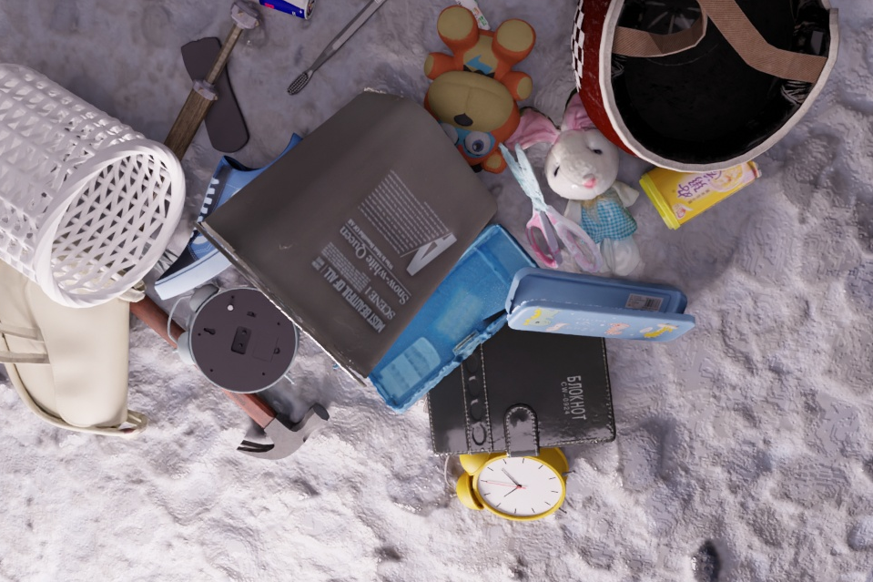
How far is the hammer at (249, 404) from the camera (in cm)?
101.9
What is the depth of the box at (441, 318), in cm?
90.0
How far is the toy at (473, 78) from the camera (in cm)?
85.6
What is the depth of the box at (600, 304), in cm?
88.9
